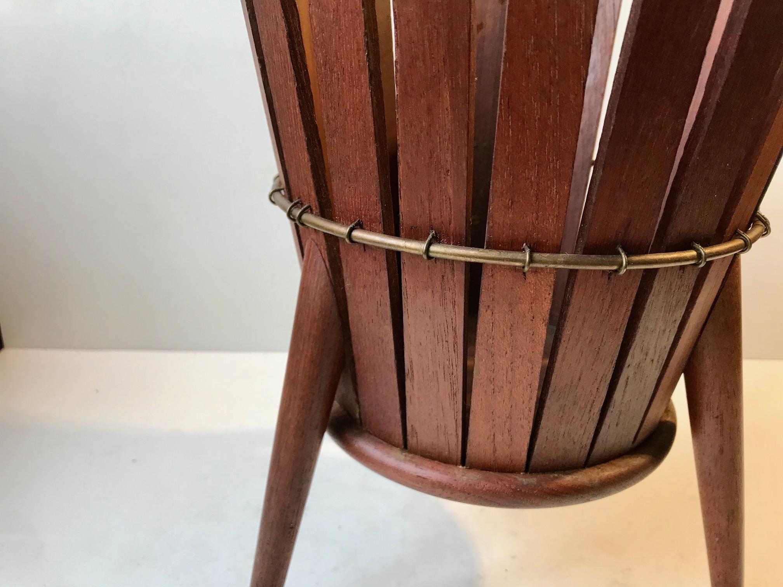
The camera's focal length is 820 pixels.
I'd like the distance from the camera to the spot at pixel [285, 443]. 14.7 in from the camera.
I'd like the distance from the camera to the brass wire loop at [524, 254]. 11.4 in from the camera.
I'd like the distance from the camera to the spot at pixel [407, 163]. 11.5 in from the camera.
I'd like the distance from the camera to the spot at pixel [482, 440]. 13.6 in from the camera.
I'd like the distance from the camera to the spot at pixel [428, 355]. 13.0 in from the camera.
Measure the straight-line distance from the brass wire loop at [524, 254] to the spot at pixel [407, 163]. It comes to 2.1 in.
